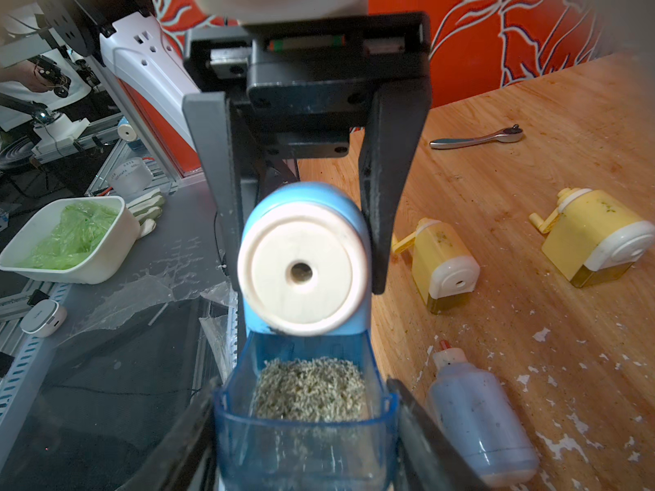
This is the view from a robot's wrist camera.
Relative to the blue sharpener @ (303, 264), the point at (540, 415) is further back by 17.8 cm.
Relative to the point at (401, 79), the point at (144, 261) is further back by 38.9 cm.
Relative to the point at (246, 228), the point at (487, 321) is further back by 23.6 cm.
From where the picture was taken, the point at (263, 288) is about 9.6 cm away.
